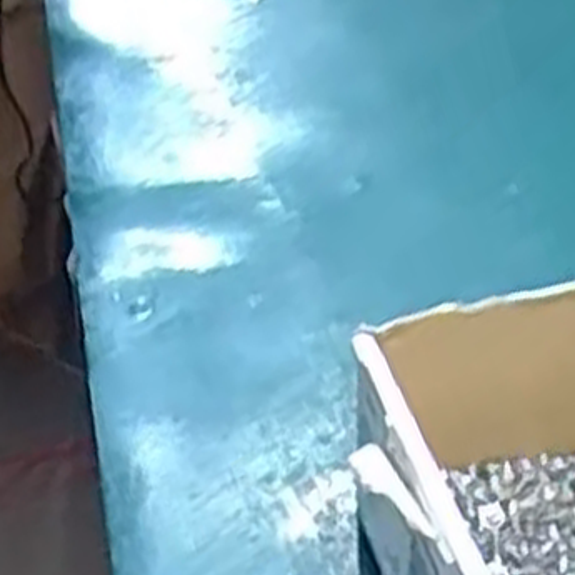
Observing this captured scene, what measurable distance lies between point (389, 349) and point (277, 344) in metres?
0.104

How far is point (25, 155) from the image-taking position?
1.224 meters

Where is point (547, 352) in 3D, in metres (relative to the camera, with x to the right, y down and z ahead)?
(0.078, 0.019, 0.380)

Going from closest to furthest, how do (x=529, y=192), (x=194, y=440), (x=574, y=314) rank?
1. (x=574, y=314)
2. (x=194, y=440)
3. (x=529, y=192)

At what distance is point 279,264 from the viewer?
1.636 ft

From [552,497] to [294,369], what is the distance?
105 mm

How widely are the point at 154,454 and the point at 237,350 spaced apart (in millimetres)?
57

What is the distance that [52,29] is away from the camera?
2.163ft

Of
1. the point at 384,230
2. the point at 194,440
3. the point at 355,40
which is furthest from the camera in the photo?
the point at 355,40

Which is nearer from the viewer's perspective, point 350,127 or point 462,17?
point 350,127

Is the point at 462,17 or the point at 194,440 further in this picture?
the point at 462,17

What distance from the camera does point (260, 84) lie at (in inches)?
23.75

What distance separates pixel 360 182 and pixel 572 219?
96mm

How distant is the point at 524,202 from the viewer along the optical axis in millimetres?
555

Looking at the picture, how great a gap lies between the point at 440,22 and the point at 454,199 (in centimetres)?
15.6

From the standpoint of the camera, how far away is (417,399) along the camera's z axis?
37.4cm

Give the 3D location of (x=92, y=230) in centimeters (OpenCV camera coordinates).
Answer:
(-8.1, -2.4, 52.2)

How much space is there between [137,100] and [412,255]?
0.554ft

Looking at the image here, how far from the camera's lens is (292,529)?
1.314 ft

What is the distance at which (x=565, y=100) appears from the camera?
0.624m

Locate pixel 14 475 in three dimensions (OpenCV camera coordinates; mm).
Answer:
(-299, 205, 1374)

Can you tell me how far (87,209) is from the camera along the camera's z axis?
54.1 centimetres

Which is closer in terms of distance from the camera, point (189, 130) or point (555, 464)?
point (555, 464)
